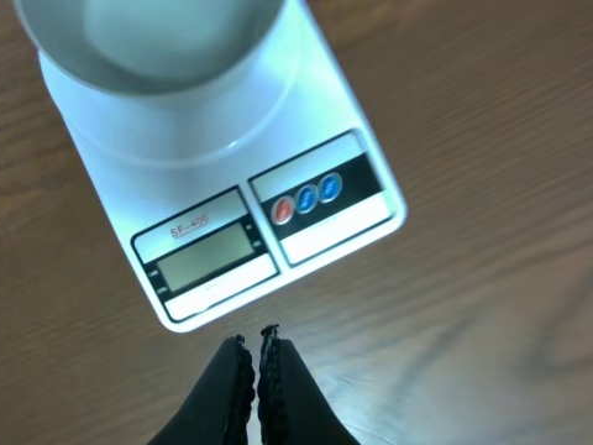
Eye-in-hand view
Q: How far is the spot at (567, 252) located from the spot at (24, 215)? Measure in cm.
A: 33.1
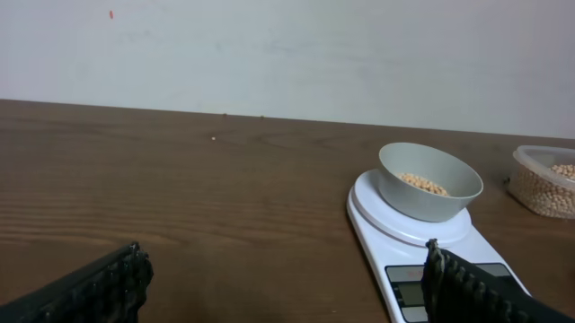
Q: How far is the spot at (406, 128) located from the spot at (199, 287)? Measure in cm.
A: 57.9
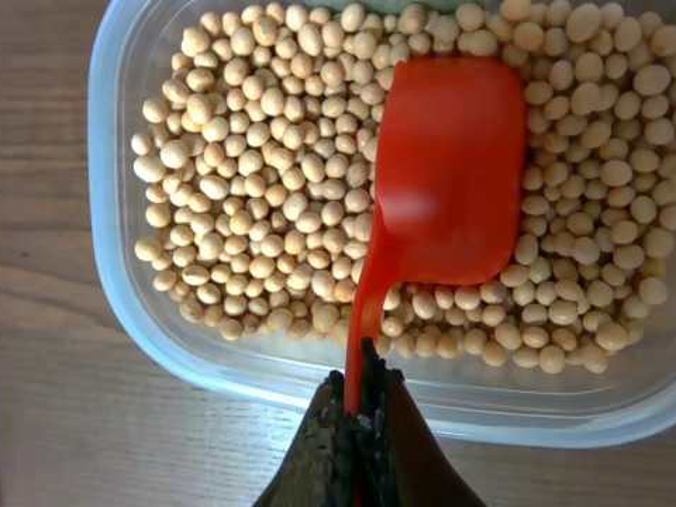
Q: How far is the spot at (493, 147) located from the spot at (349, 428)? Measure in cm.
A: 8.2
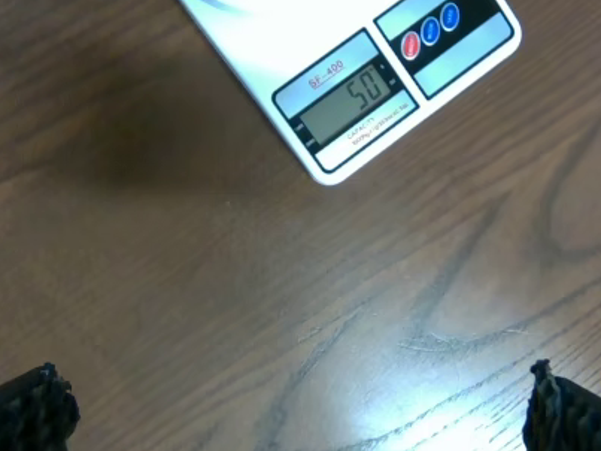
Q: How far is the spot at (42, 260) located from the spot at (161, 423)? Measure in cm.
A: 11.7
